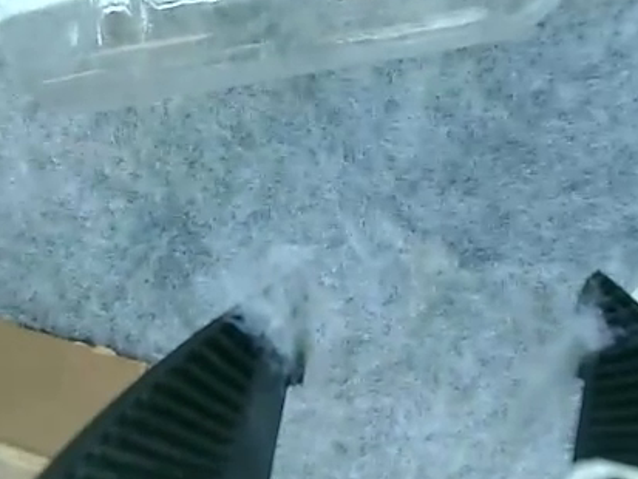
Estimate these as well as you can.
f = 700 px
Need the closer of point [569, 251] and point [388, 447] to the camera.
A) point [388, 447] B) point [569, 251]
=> B
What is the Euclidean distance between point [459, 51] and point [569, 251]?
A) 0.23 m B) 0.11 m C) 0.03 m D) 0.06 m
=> D
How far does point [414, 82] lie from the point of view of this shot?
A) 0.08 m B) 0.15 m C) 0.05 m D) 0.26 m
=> B
